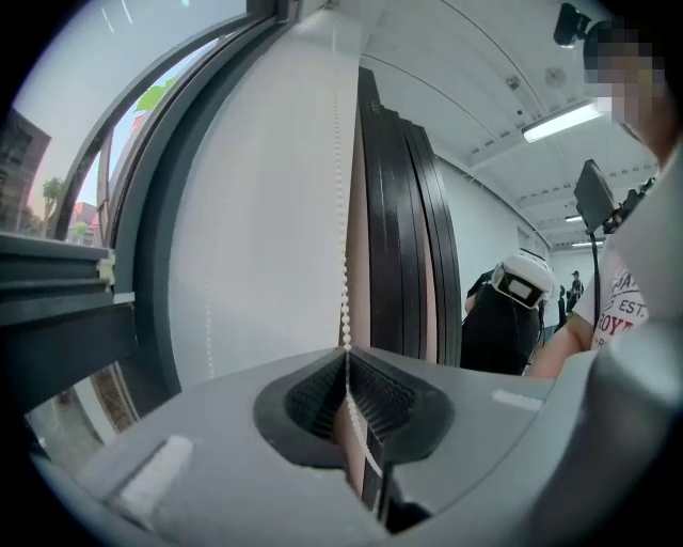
Out of the spot at (427, 306) and the spot at (479, 185), closest to the camera is the spot at (427, 306).
The range from the camera to the spot at (272, 376) is 0.066 metres.
From the camera's viewpoint, the closer of the spot at (478, 228) and the spot at (381, 271) is the spot at (381, 271).
The picture puts the spot at (433, 339) at a depth of 0.467 metres.
From where the picture was taken, the spot at (425, 378) is about 0.061 metres away.
The distance from the spot at (433, 339) to the spot at (381, 271) is 0.305 metres.
